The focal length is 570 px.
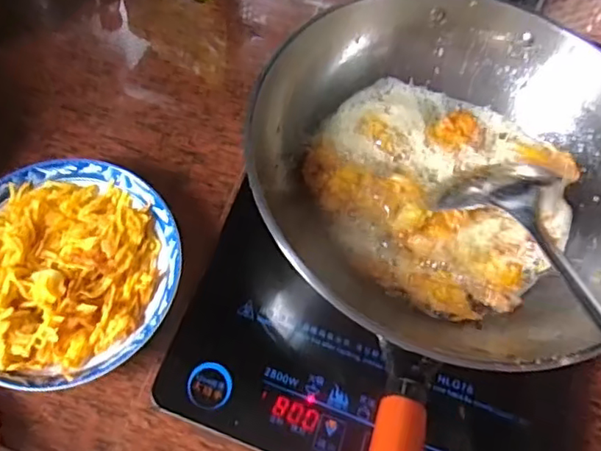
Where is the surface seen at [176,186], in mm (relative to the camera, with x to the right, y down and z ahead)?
(-129, -41, 586)

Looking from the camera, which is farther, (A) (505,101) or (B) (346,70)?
(A) (505,101)

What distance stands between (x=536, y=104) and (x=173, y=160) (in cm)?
37.0

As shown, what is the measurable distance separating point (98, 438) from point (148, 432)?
0.137 ft

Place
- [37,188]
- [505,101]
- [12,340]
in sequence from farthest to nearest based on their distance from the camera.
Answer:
1. [505,101]
2. [37,188]
3. [12,340]

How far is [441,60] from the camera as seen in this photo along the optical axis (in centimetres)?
58.6

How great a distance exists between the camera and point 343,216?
0.530 meters

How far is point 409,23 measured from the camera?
22.21 inches

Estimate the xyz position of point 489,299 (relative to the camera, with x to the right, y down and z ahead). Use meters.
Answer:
(0.158, 0.061, 0.506)

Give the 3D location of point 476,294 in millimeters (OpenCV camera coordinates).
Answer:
(148, 57, 508)

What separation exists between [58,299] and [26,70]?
0.994 ft

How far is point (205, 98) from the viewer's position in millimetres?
633

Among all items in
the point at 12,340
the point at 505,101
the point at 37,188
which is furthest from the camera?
the point at 505,101

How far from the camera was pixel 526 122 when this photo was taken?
58.1cm

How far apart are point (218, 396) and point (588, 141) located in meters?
0.406

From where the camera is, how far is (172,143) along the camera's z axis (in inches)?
23.97

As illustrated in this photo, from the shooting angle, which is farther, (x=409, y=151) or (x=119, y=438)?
(x=409, y=151)

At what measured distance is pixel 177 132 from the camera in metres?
0.614

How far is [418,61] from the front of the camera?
0.586m

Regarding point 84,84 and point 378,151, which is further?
point 84,84

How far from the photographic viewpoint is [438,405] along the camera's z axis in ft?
2.020

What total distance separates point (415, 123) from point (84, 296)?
1.161ft

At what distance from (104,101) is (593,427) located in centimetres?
57.5
